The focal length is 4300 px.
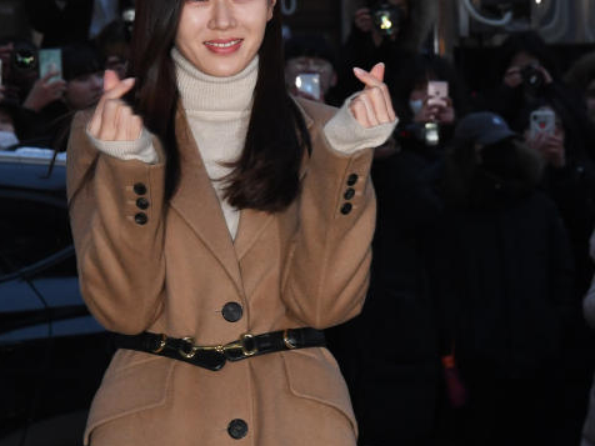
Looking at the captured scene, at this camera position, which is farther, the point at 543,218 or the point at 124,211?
the point at 543,218

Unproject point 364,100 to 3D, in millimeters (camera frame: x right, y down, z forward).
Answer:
(122, -223, 7811)

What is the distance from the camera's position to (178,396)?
7.90 metres

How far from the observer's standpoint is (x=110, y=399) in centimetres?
792

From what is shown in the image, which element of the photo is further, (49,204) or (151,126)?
(49,204)

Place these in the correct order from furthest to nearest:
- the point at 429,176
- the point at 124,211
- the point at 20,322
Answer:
the point at 429,176 → the point at 20,322 → the point at 124,211

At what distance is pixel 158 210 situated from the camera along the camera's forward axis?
7.73 metres

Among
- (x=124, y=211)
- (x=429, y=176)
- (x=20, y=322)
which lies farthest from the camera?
(x=429, y=176)

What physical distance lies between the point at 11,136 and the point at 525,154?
2032 millimetres

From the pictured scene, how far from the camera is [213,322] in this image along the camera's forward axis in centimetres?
790

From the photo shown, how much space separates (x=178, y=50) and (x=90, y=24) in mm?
11326

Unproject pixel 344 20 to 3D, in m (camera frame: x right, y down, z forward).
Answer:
(0.22, -0.93, 19.78)

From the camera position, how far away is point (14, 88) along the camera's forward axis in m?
17.1

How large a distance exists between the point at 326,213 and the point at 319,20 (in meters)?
22.2

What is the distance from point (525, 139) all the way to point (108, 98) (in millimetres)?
10180

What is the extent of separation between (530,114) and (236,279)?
32.1ft

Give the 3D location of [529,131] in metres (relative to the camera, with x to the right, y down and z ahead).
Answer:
(0.95, -0.37, 17.62)

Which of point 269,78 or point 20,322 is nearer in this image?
point 269,78

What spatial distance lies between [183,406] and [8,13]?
2359cm

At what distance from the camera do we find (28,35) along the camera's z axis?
30.5 metres

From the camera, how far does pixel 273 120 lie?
814cm

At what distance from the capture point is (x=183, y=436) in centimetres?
788

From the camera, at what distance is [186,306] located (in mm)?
7920
